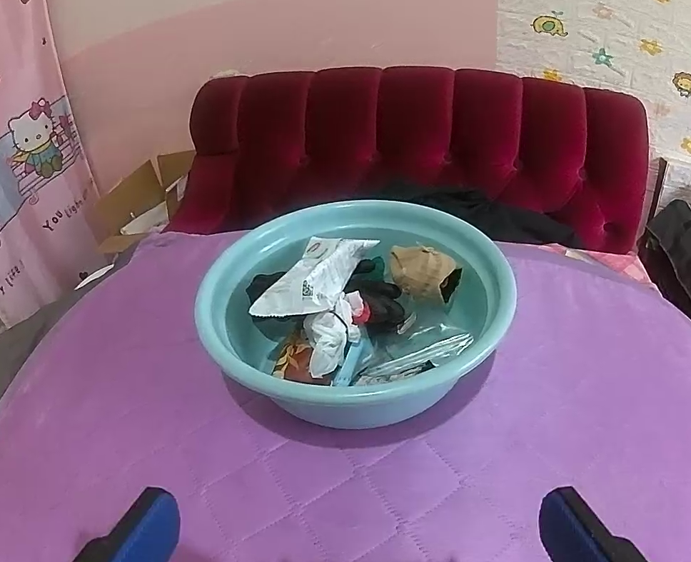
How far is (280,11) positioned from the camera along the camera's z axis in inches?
39.17

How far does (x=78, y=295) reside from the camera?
50.5cm

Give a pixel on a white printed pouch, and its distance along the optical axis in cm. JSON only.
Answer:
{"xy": [310, 286], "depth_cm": 33.9}

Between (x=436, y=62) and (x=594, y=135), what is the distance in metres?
0.419

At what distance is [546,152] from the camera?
3.072 ft

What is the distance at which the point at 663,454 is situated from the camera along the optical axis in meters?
0.264

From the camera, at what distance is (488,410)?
0.330 meters

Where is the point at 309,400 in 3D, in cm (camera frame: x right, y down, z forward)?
(-2.2, 7.1, 25.3)

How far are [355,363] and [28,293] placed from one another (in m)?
1.216

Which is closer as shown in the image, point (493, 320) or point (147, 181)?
point (493, 320)

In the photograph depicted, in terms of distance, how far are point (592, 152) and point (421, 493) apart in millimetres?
957

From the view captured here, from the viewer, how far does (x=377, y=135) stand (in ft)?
3.330

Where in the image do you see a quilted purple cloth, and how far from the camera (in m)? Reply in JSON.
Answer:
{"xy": [407, 512], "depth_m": 0.268}

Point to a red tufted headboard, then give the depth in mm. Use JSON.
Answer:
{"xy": [421, 140], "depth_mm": 992}

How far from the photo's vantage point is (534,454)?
29.0 centimetres

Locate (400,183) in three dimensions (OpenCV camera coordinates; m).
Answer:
(0.125, -0.230, 1.012)

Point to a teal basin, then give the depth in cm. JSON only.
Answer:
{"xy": [228, 361], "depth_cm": 28.2}

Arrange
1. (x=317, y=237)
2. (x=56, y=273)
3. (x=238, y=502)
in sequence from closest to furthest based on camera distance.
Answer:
(x=238, y=502)
(x=317, y=237)
(x=56, y=273)

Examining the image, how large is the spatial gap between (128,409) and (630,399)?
0.435 meters

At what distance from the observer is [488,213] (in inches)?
35.07

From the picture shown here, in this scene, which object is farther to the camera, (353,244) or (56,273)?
(56,273)
